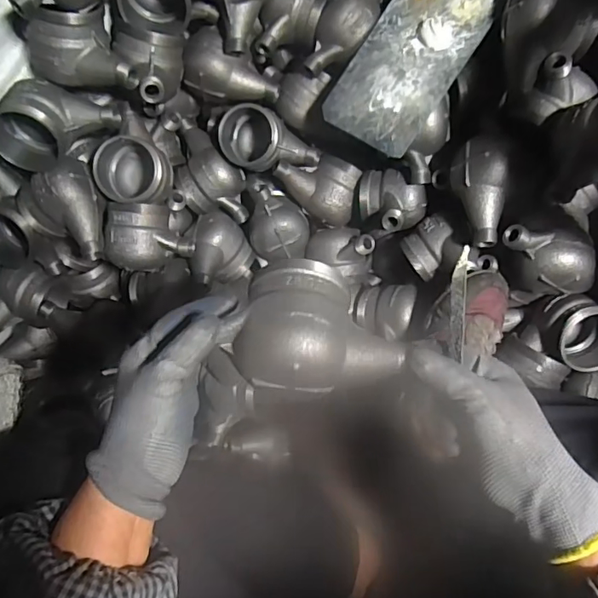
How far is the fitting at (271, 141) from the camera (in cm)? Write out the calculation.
Endpoints: (240, 103), (313, 166)
Physical size ≈ 13.2 cm
Apparent size = √((313 − 240)² + (166 − 103)²) = 96 px
Focal length ≈ 500 px
Depth = focal length × physical size / apparent size = 500 × 13.2 / 96 = 68.8 cm
